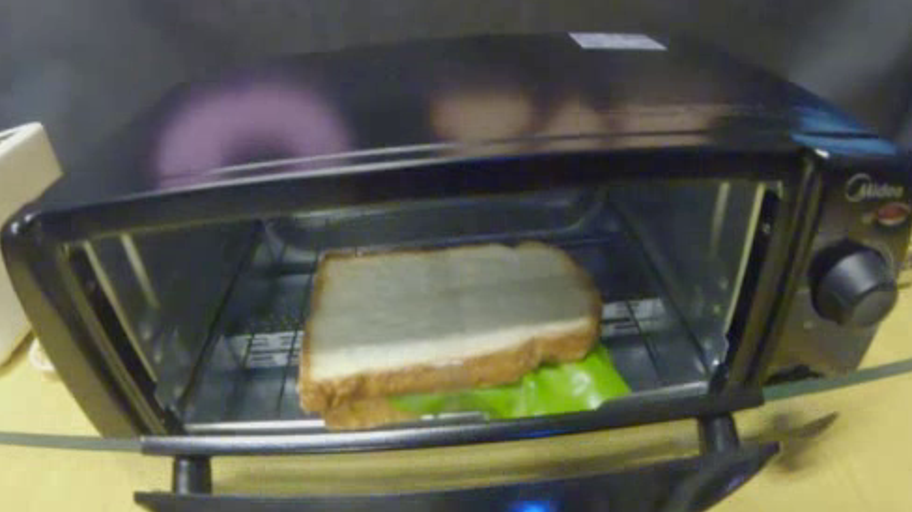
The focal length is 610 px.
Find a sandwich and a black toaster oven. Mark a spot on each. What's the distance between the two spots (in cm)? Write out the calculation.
Sandwich: pixel (453, 329), depth ≈ 22.7 cm
Black toaster oven: pixel (617, 148), depth ≈ 17.2 cm
Difference across the image ≈ 8.2 cm
Depth difference = 22.7 − 17.2 = 5.5 cm
Straight-line distance = √(difference across the image² + depth difference²) = √(8.2² + 5.5²) = 9.9 cm
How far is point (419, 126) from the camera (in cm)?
19.4
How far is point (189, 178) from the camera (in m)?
0.17
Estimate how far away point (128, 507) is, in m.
0.26
